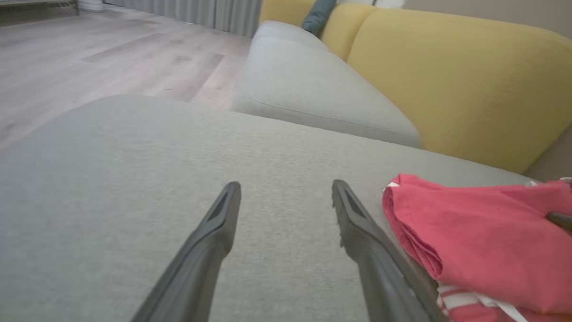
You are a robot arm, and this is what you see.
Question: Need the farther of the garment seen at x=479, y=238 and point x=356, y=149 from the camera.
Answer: Point x=356, y=149

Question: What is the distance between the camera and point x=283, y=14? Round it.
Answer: 8 ft

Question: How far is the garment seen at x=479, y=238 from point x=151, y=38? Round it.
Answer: 9 ft

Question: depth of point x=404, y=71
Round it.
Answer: 3 ft

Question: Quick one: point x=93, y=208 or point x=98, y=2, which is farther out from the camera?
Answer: Point x=98, y=2

